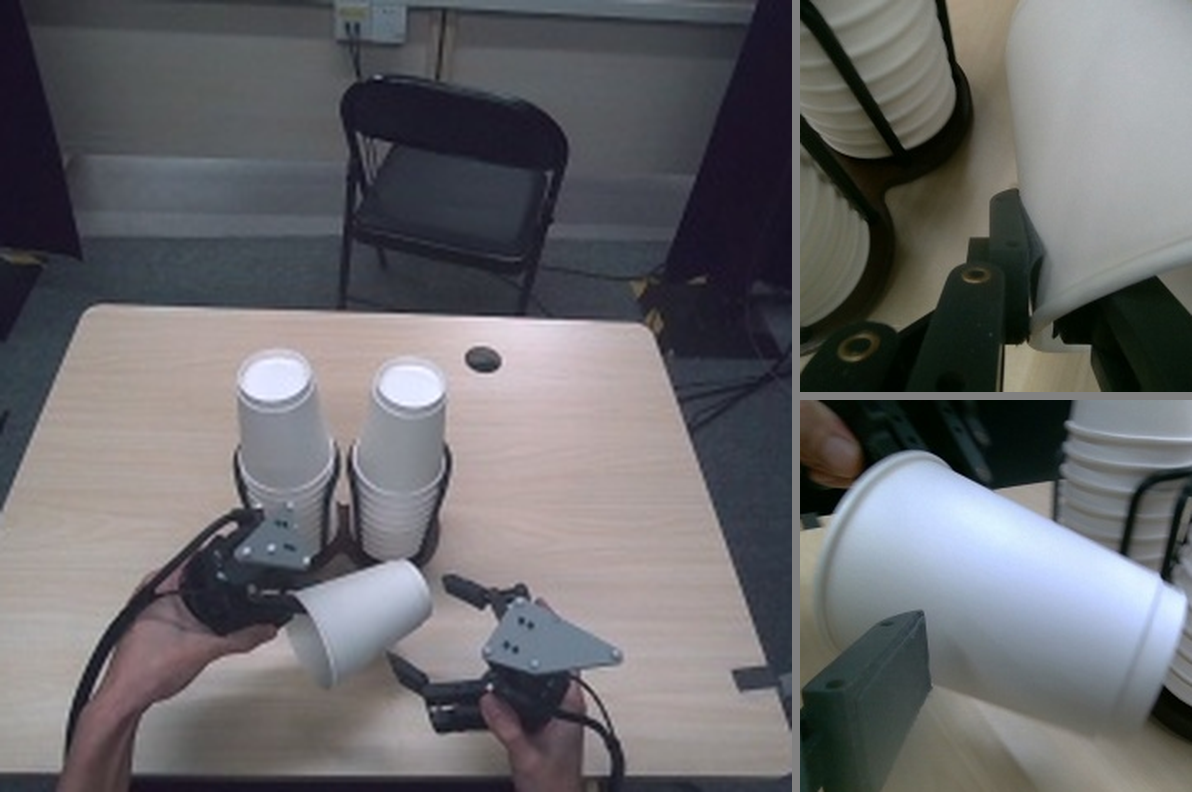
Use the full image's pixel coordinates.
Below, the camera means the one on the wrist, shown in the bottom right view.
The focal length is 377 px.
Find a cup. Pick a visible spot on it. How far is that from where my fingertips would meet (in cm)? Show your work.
Where the fingertips would meet: pixel (1070, 628), depth ≈ 11.2 cm
Cup: pixel (1004, 608), depth ≈ 12.1 cm
Forward = object depth - fingertip depth = 12.1 - 11.2 = 0.9 cm
Right of the fingertips ≈ -2.1 cm
Down from the fingertips ≈ -0.6 cm
Total distance = √(forward² + right² + down²) = √(0.9² + (-2.1)² + (-0.6)²) = 2.4 cm
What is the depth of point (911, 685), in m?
0.086
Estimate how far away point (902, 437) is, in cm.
15.6
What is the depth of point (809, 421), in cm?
13.7
